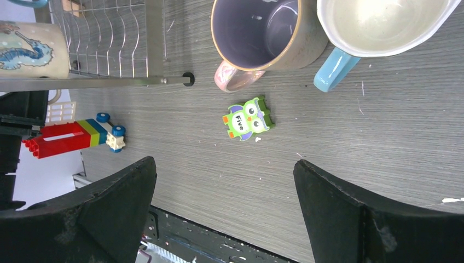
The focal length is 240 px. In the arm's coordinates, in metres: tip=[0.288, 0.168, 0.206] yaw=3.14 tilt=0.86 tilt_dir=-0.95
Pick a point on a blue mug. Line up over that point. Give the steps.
Blue mug: at (340, 62)
Going straight down, the gripper lands at: (310, 121)
Gap right in the image ≈ 0.048 m
Gap up in the image ≈ 0.064 m
Image right, in the arm's axes = (cos(yaw), sin(yaw)) = (cos(3.14), sin(3.14)) = (-1.000, 0.002)
Image up, in the arm's axes = (-sin(yaw), cos(yaw)) = (-0.002, -1.000)
Move = gap right · image right + gap up · image up = 0.048 · (-1.000, 0.002) + 0.064 · (-0.002, -1.000) = (-0.048, -0.064) m
New position = tip + move = (0.288, 0.168) + (-0.048, -0.064) = (0.240, 0.104) m
Distance to move = √((-0.048)² + (-0.064)²) = 0.080 m
Lined up already (within 0.02 m)? 0.080 ≥ 0.02, so no
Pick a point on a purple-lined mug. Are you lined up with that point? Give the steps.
Purple-lined mug: at (270, 38)
Going straight down, the gripper lands at: (310, 121)
Gap right in the image ≈ -0.054 m
Gap up in the image ≈ 0.105 m
Image right, in the arm's axes = (cos(yaw), sin(yaw)) = (cos(3.14), sin(3.14)) = (-1.000, 0.002)
Image up, in the arm's axes = (-sin(yaw), cos(yaw)) = (-0.002, -1.000)
Move = gap right · image right + gap up · image up = -0.054 · (-1.000, 0.002) + 0.105 · (-0.002, -1.000) = (0.054, -0.105) m
New position = tip + move = (0.288, 0.168) + (0.054, -0.105) = (0.342, 0.063) m
Distance to move = √(0.054² + (-0.105)²) = 0.118 m
Lined up (within 0.02 m)? 0.118 ≥ 0.02, so no
